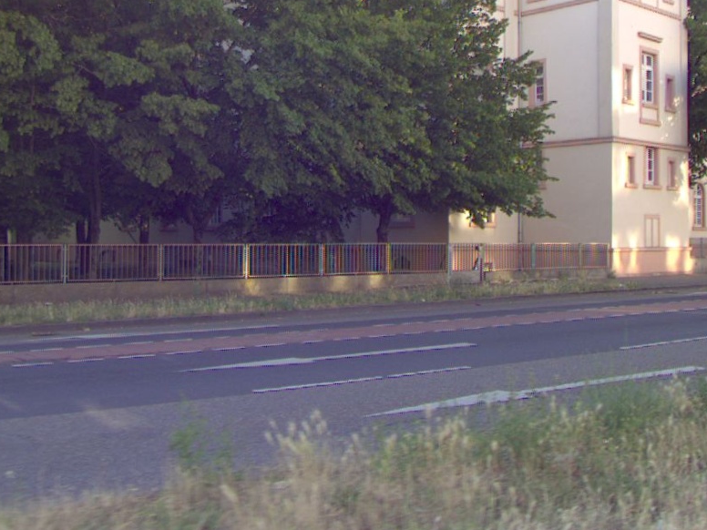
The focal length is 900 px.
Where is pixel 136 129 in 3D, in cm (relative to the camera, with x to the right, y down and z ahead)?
(-488, -291, 1957)

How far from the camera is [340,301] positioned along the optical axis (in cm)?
1974

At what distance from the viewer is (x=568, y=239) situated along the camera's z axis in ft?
111

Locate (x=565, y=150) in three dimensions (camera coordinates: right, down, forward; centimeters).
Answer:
(768, -407, 3400)

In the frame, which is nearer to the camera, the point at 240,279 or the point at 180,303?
the point at 180,303

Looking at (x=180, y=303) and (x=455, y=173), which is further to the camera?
(x=455, y=173)

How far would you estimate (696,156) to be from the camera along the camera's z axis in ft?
133

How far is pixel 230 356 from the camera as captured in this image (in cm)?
1066

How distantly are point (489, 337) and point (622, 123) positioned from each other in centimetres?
2314

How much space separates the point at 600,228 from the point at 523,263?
4758 mm

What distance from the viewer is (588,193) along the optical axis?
33.4 metres

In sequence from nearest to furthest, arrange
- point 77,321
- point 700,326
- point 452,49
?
point 700,326 → point 77,321 → point 452,49

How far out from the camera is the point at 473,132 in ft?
85.5

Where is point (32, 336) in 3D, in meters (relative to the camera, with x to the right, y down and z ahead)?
(-4.81, 1.04, 13.04)

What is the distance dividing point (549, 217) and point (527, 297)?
13.7m

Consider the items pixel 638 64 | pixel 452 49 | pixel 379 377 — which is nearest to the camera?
pixel 379 377

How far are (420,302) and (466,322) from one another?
498cm

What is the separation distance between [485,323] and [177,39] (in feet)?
25.8

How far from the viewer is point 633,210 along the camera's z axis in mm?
34402

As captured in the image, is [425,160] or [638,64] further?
[638,64]

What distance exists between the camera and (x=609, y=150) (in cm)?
3303

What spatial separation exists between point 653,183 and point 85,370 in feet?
98.0

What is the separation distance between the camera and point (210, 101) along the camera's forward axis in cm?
1757
